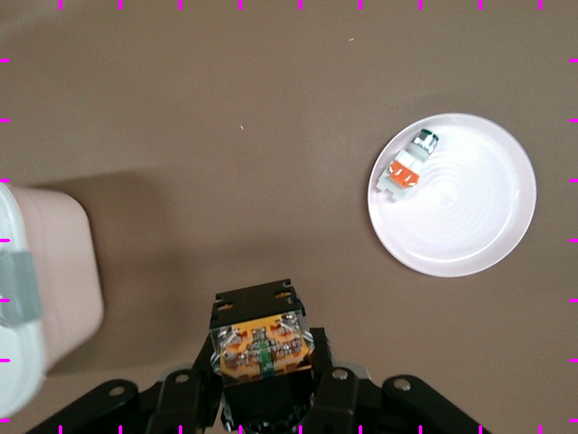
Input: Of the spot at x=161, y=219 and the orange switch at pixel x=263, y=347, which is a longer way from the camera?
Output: The spot at x=161, y=219
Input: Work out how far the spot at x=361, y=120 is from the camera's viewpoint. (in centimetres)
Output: 41.8 centimeters
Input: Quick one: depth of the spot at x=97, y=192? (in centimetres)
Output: 45.7 centimeters
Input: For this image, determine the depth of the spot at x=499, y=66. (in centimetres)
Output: 40.0 centimeters
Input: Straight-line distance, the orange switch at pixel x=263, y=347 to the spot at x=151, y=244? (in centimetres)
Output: 36.9 centimeters
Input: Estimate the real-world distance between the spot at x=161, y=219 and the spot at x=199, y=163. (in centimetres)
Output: 8.7 centimeters
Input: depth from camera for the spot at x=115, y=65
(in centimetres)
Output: 44.5 centimeters
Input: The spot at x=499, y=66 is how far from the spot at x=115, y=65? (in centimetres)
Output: 46.8 centimeters
